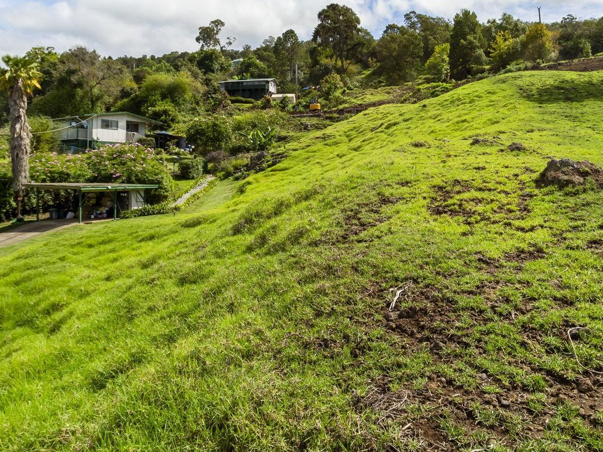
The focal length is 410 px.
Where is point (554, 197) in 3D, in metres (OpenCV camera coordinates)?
(5.34, -0.62, 7.89)

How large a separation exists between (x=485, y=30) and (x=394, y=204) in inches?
2206

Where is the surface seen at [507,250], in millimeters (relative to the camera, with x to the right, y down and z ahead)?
(3380, 360, 6302)

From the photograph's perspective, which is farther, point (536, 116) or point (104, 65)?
point (104, 65)

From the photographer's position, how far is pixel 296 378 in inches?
183

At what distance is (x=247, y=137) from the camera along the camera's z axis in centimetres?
4004

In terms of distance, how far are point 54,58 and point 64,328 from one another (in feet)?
82.2

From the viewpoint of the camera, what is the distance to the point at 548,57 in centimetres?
3964

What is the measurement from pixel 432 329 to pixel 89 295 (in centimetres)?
865

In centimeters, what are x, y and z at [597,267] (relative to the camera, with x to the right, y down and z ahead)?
(424, 57, 540)

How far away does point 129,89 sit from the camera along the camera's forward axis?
65.4 meters

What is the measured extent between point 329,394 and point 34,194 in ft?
98.9

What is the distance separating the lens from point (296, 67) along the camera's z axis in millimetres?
73992

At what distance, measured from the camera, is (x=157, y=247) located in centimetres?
1312

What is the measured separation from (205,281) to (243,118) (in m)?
39.1

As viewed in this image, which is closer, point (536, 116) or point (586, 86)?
point (536, 116)

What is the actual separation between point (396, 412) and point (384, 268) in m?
2.77

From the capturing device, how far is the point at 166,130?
5314cm

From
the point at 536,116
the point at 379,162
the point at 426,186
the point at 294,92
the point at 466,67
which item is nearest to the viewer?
the point at 426,186

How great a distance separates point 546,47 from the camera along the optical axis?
134 feet

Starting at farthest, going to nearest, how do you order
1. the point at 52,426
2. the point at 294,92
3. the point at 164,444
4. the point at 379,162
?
the point at 294,92
the point at 379,162
the point at 52,426
the point at 164,444

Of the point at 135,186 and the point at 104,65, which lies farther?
the point at 104,65

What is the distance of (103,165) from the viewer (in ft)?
95.2
